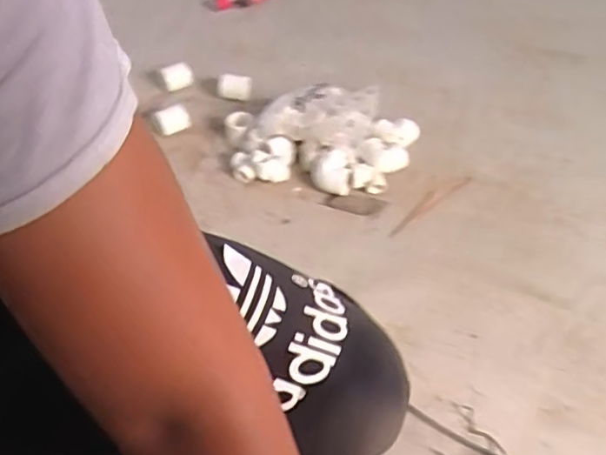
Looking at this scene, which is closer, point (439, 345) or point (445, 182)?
point (439, 345)

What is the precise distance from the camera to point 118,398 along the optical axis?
10.43 inches

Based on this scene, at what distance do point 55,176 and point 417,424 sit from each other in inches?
23.76

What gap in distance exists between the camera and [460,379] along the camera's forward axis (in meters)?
0.758

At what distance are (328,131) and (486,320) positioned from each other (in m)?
0.383

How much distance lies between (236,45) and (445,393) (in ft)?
2.904

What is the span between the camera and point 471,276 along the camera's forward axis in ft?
2.809

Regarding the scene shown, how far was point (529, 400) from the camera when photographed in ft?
2.441

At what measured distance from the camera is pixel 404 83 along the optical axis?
1125mm

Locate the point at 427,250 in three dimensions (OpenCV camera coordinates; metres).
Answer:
(0.183, 0.034, 0.880)

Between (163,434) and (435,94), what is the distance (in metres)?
0.918

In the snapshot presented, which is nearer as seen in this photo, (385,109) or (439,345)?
(439,345)

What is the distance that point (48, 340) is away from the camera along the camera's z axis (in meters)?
0.259

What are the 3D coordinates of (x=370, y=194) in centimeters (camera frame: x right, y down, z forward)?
(10.7, -5.2, 94.9)

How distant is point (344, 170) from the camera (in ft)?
3.097

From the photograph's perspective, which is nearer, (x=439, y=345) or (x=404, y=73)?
(x=439, y=345)

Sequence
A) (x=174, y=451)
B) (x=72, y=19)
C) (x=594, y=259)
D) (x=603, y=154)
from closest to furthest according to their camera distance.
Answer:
(x=72, y=19), (x=174, y=451), (x=594, y=259), (x=603, y=154)

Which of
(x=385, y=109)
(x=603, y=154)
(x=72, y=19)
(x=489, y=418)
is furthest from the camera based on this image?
(x=385, y=109)

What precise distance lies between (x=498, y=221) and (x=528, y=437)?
33.6 cm

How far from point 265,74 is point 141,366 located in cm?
107.0

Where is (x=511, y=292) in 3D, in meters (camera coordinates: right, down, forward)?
(0.294, 0.092, 0.844)

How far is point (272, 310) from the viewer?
408mm

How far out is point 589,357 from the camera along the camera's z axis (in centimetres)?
78.1
